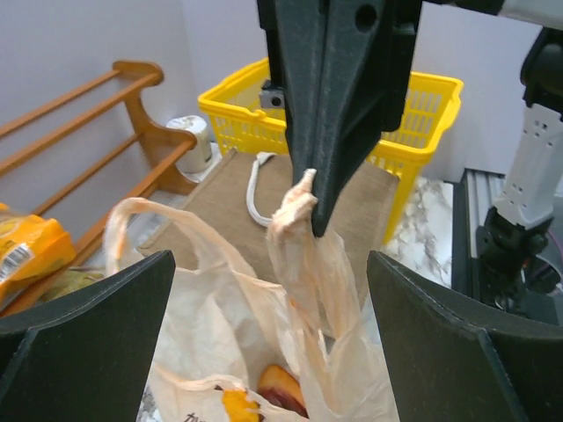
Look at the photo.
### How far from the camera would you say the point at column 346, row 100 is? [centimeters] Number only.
12.6

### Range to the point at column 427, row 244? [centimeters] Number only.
68.5

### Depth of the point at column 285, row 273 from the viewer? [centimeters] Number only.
12.7

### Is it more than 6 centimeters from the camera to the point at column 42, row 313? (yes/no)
yes

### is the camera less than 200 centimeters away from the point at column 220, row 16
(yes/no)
yes

